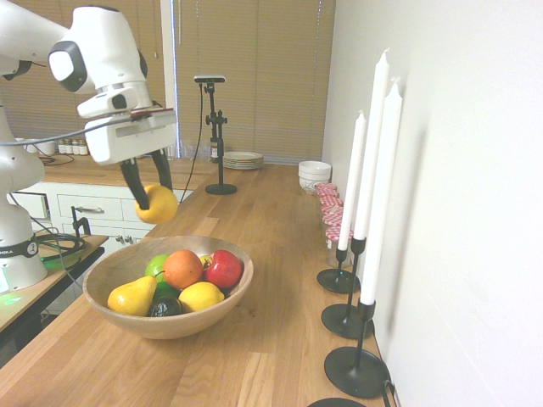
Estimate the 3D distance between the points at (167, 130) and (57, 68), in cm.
21.0
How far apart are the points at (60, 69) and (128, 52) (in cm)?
13.2
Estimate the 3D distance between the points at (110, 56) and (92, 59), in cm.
3.1
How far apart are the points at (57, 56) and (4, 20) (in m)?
0.20
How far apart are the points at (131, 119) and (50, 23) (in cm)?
33.4
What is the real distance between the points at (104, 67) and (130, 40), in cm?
6.5
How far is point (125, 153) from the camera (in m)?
0.57
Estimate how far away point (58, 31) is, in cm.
70.5
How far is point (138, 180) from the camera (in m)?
0.60
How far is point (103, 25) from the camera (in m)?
0.54
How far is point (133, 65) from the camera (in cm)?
57.6
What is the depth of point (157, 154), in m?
0.66
